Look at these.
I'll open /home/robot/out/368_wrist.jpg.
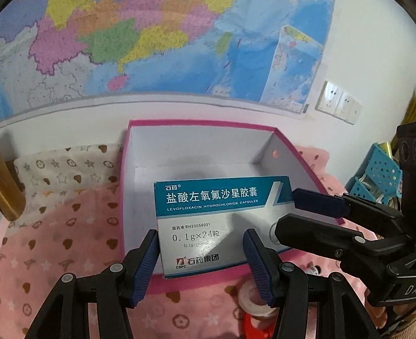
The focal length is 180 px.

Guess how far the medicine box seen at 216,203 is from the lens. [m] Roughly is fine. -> ~0.12 m.
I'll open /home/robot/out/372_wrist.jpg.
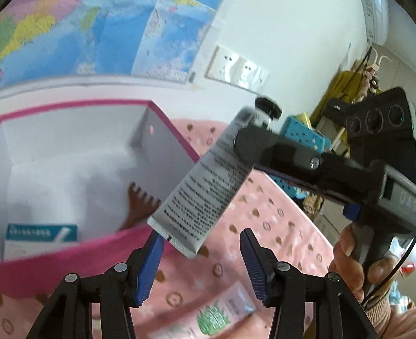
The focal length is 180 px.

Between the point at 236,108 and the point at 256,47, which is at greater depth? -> The point at 236,108.
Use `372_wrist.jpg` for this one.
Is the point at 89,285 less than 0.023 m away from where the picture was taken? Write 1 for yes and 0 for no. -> 0
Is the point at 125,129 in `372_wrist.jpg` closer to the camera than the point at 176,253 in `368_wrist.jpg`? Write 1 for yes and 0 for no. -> 0
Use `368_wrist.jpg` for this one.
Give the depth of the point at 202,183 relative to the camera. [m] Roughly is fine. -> ~0.13 m.
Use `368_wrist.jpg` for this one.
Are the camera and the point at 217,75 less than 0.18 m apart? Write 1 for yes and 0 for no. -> 0
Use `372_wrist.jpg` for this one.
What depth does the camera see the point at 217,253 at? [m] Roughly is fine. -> ~0.25 m.
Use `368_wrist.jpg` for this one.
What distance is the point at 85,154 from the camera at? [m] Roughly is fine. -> ~0.28 m.
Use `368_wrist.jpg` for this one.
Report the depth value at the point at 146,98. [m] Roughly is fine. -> ~0.28 m.
